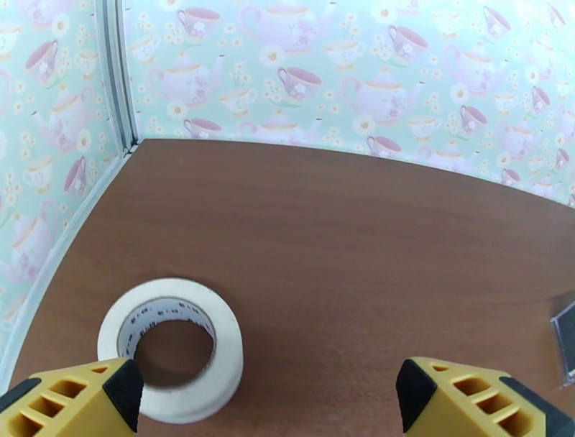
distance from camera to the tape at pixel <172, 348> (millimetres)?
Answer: 228 millimeters.
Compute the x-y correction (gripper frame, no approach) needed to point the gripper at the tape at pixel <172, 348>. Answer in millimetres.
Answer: Left by 88 millimeters; down by 111 millimeters.
